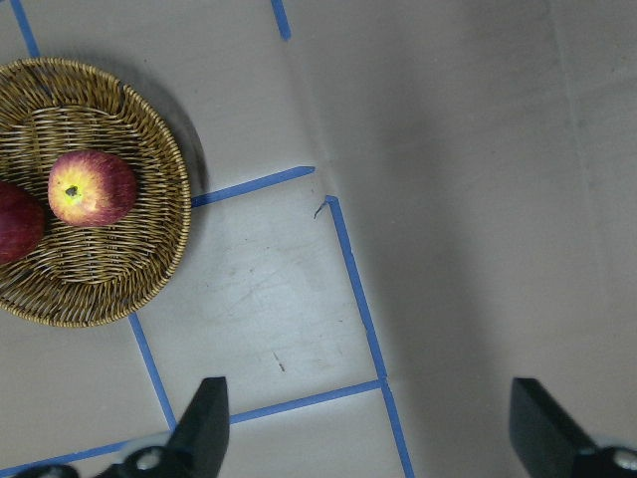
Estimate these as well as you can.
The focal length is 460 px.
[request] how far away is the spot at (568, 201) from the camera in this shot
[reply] 44.3 cm
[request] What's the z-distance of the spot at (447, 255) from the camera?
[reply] 45.5 cm
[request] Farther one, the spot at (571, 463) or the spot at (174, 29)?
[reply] the spot at (174, 29)
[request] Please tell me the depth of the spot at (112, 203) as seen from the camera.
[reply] 40.1 cm
